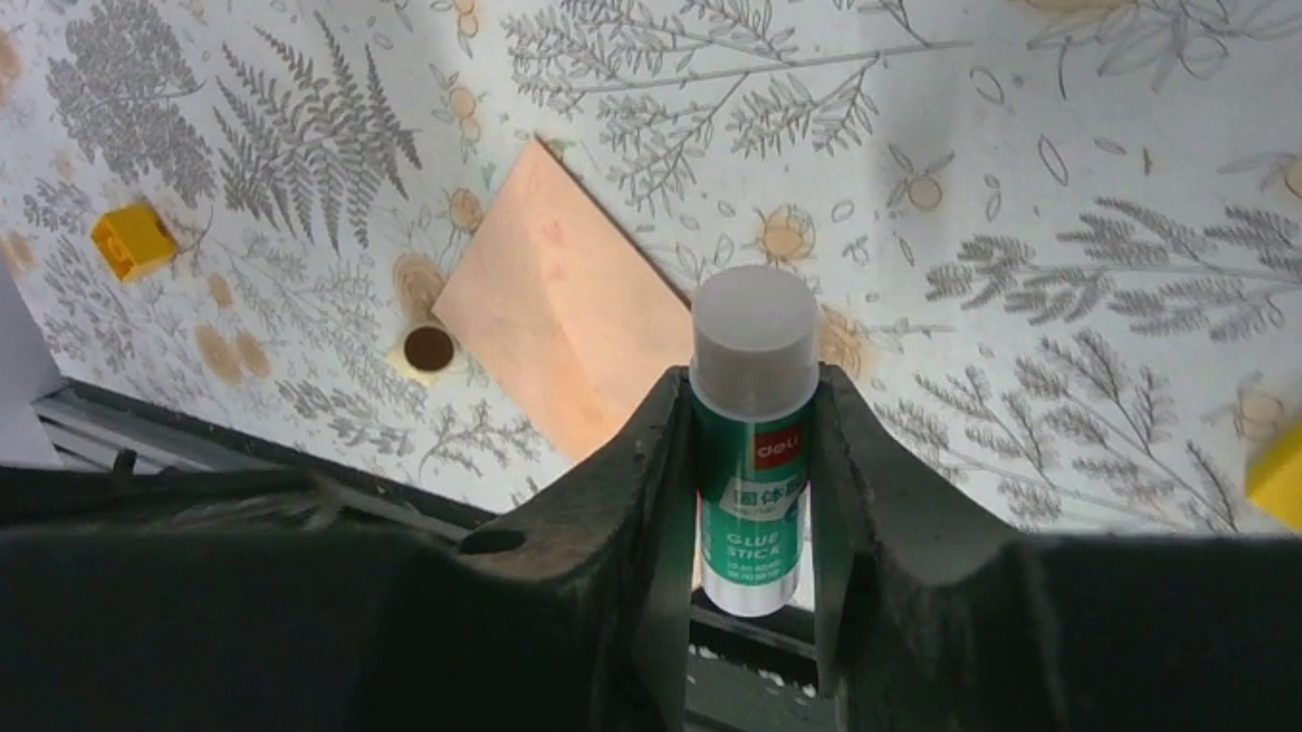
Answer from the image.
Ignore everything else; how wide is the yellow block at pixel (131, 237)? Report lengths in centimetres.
3.5 centimetres.
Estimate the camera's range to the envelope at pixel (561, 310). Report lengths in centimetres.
30.9 centimetres.
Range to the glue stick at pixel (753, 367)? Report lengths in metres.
0.116 metres.
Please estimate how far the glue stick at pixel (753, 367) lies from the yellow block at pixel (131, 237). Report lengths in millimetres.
461 millimetres.
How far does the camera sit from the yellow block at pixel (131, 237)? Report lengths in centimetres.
43.5 centimetres.
